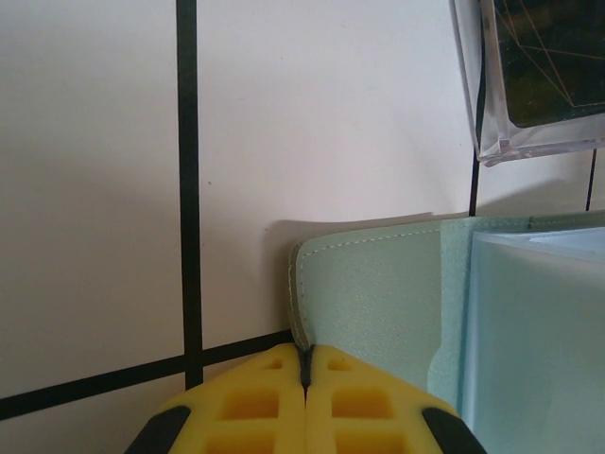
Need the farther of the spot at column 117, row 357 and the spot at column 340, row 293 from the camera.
the spot at column 340, row 293
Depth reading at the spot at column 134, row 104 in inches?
2.7 inches
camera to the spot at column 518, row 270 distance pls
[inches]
4.5 inches
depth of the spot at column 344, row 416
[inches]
2.8 inches
